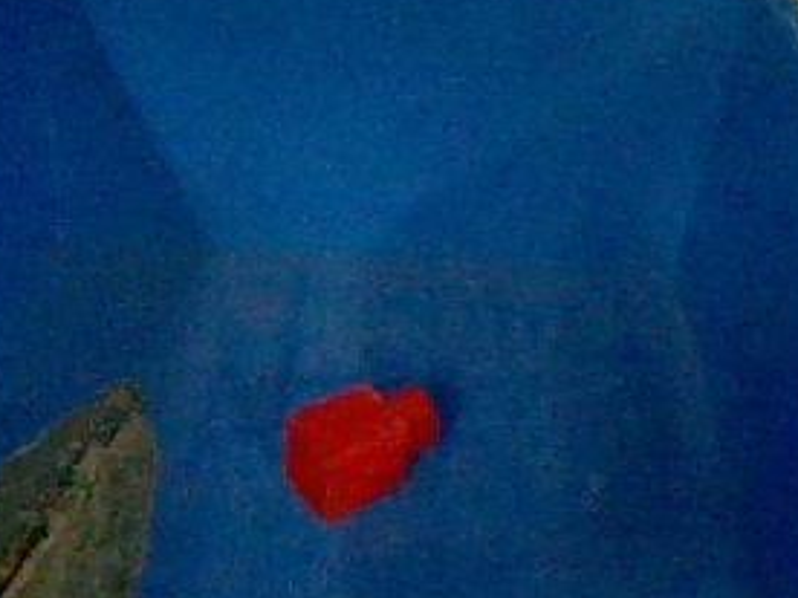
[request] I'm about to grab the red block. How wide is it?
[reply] About 6.5 cm.
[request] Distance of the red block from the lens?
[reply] About 43.7 cm.
